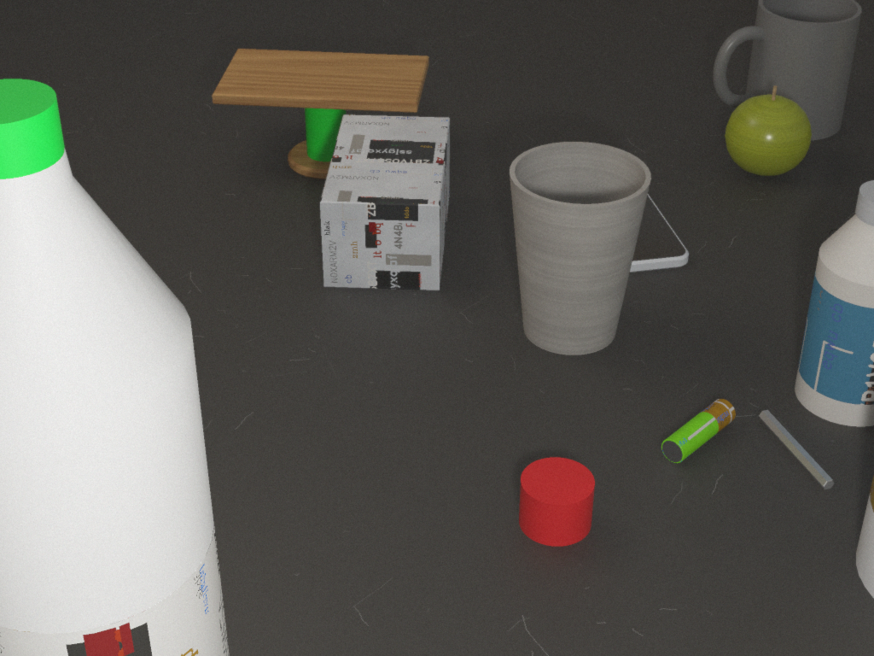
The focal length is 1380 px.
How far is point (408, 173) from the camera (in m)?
0.879
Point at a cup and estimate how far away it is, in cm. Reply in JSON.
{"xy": [575, 240], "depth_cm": 76.6}
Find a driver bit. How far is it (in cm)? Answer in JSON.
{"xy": [796, 449], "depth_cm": 73.7}
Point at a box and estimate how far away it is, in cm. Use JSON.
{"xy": [387, 203], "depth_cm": 84.6}
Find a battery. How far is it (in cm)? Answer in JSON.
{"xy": [698, 430], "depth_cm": 73.8}
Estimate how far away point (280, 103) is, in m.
0.960
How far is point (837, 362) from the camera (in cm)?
74.6
